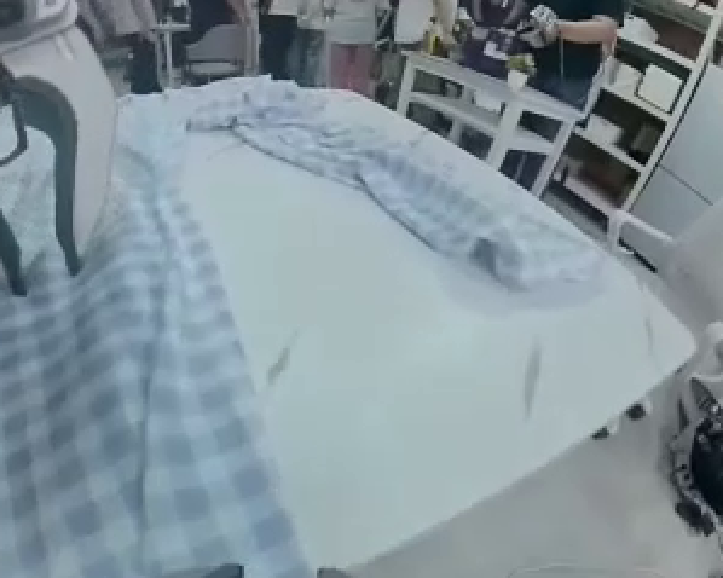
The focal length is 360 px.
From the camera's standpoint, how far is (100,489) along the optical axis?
98 mm

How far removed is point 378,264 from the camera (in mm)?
251

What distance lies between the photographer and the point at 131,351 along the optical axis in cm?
15.0

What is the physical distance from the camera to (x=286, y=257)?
0.237 meters

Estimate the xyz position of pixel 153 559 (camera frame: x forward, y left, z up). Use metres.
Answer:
(0.084, 0.067, -0.087)

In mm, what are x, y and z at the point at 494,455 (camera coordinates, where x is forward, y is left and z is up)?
(153, -63, -72)

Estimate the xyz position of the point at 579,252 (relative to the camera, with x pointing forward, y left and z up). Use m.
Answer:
(0.294, -0.177, 0.036)

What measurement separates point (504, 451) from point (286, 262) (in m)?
0.165

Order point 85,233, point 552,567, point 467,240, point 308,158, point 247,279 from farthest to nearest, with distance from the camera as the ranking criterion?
1. point 552,567
2. point 308,158
3. point 467,240
4. point 247,279
5. point 85,233

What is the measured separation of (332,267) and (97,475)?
17.9cm

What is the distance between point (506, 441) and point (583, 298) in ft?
0.586

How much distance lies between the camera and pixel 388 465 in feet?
0.451

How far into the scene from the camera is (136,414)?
12.6 centimetres

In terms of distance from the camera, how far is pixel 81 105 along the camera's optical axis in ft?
0.440

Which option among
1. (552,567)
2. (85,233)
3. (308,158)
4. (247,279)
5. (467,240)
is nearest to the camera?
(85,233)

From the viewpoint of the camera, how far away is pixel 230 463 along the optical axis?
0.396ft

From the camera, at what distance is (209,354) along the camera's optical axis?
0.523 ft

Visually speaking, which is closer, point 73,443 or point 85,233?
point 73,443

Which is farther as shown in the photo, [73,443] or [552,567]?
[552,567]

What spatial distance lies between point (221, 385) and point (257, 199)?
189 mm

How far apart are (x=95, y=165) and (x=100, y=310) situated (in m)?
0.076

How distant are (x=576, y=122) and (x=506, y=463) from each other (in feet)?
7.711

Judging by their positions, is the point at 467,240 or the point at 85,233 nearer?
the point at 85,233
